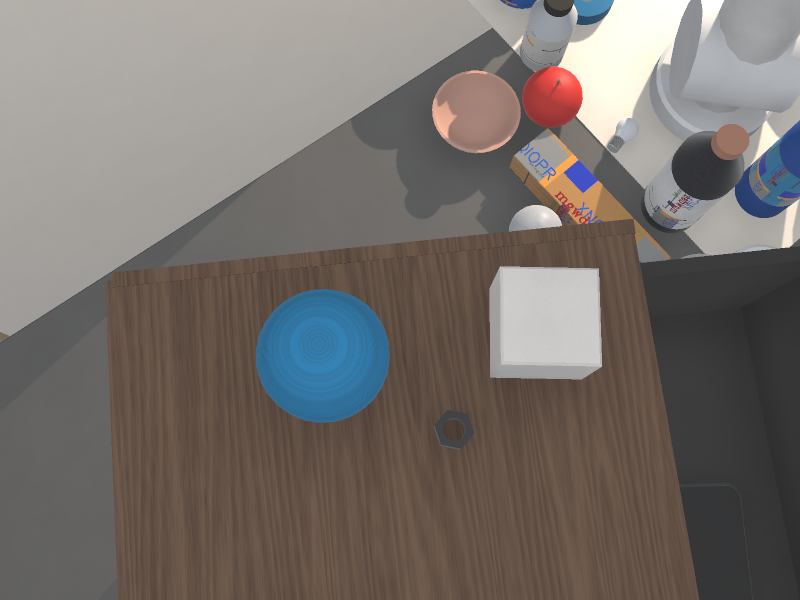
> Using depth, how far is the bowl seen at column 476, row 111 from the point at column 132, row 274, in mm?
643
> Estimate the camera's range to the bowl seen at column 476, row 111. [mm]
995
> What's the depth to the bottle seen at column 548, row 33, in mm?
931
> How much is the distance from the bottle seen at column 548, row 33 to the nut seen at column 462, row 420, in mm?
640
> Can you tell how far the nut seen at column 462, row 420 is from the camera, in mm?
401
